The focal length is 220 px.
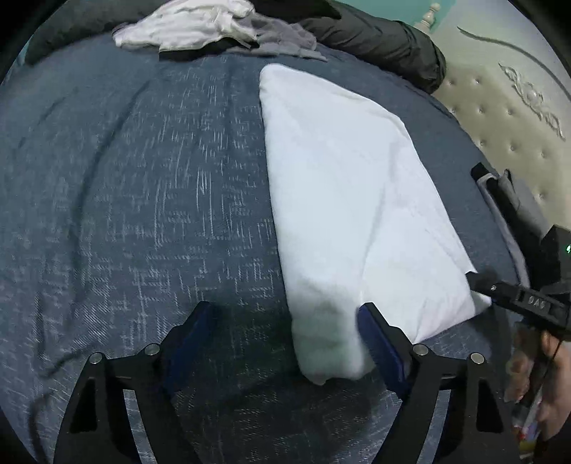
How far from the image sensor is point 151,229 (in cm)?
12.1

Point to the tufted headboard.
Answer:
(506,121)

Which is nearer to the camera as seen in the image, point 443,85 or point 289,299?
point 289,299

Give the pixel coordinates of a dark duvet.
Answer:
(385, 39)

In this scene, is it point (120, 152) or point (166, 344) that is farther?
point (120, 152)

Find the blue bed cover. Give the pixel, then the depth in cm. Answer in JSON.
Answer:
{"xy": [142, 199], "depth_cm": 12.5}

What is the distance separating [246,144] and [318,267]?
124 millimetres

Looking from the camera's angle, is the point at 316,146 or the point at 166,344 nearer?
the point at 166,344

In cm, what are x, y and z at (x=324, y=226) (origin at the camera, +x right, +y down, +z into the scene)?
(2.5, -1.1, 13.9)

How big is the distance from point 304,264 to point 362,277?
0.038 meters

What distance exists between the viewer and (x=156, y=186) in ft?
0.433

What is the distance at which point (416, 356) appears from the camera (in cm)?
6.4

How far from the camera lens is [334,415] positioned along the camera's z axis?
0.350 feet

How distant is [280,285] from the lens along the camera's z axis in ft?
0.454

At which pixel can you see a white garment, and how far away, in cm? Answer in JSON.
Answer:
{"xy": [350, 199], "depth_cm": 15.5}

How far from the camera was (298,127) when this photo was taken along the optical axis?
7.23 inches

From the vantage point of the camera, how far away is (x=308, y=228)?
0.448 feet

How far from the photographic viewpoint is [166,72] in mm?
204

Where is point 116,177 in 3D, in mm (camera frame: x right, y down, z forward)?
(-125, -49, 122)

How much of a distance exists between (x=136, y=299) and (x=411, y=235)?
0.205 meters

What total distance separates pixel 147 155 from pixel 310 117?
15.8cm
